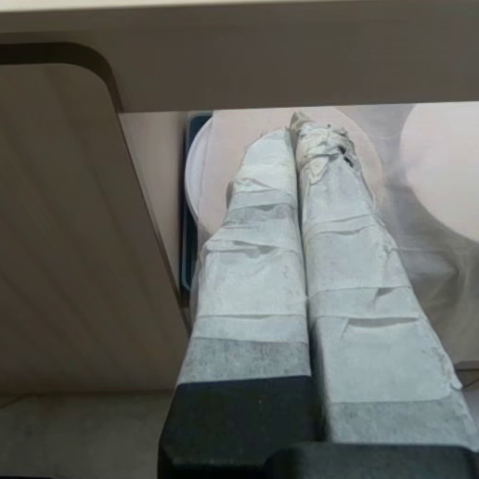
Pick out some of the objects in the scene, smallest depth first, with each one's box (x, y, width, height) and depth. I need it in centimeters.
- dark blue tray: [179, 112, 33, 189], 72.2 cm
- white round container: [185, 107, 198, 127], 74.0 cm

